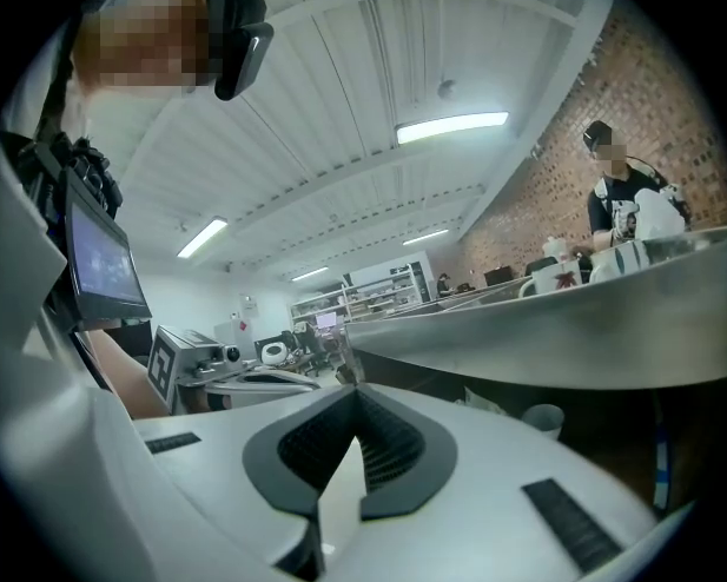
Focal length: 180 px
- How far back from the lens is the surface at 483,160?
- 1.99 m
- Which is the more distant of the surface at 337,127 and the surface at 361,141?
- the surface at 361,141
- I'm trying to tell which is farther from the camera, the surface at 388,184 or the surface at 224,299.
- the surface at 224,299
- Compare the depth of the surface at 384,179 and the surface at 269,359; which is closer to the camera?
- the surface at 269,359
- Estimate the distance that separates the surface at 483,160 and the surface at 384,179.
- 1.55 m
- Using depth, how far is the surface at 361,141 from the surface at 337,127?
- 0.32 m
